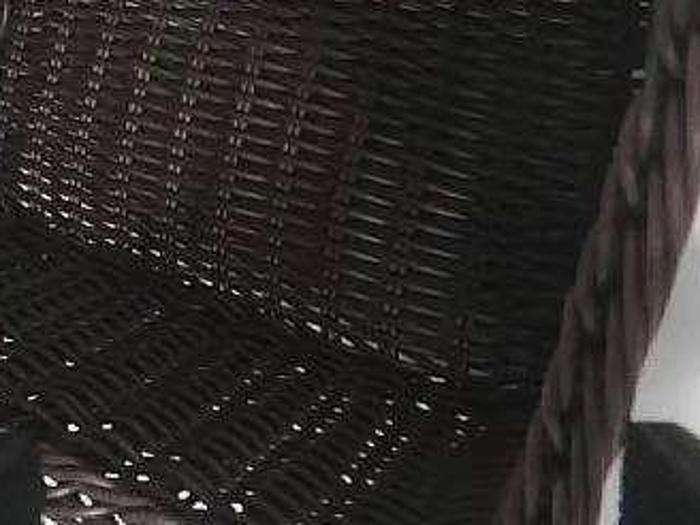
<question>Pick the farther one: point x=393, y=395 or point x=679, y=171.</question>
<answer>Ranking point x=393, y=395 and point x=679, y=171 by depth, the farther comes out as point x=393, y=395.</answer>
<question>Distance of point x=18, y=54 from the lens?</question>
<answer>The distance between the camera and point x=18, y=54 comes out to 39 cm.</answer>
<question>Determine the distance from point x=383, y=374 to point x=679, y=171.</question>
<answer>A string stretched from point x=383, y=374 to point x=679, y=171 would measure 14 cm.</answer>
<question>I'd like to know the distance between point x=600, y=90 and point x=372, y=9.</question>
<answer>In the real scene, point x=600, y=90 and point x=372, y=9 are separated by 8 cm, point to point.</answer>
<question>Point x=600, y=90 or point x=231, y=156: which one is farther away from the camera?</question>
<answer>Between point x=600, y=90 and point x=231, y=156, the greater distance from the camera belongs to point x=231, y=156.</answer>
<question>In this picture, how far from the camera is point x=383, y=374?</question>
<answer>Point x=383, y=374 lies at roughly 31 cm from the camera.</answer>
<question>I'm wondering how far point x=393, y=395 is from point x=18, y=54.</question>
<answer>The distance separating point x=18, y=54 and point x=393, y=395 is roughly 19 cm.</answer>
